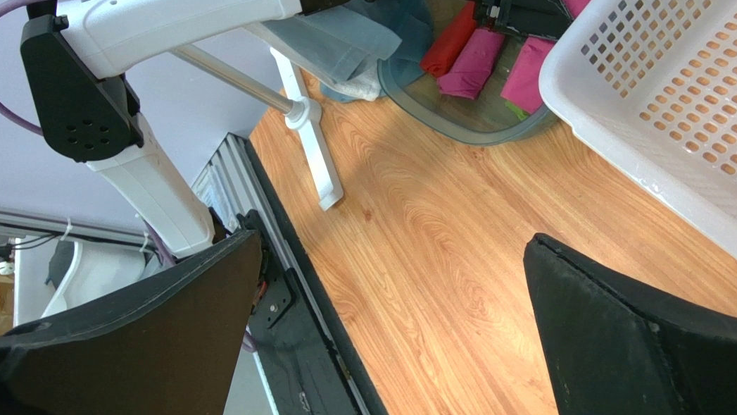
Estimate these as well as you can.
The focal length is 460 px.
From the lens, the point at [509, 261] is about 453 millimeters away.
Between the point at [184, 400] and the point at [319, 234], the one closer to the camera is the point at [184, 400].
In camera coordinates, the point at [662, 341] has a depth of 70 millimeters.
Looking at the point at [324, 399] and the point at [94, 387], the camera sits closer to the point at [94, 387].
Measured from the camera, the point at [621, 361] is 84 millimeters away.
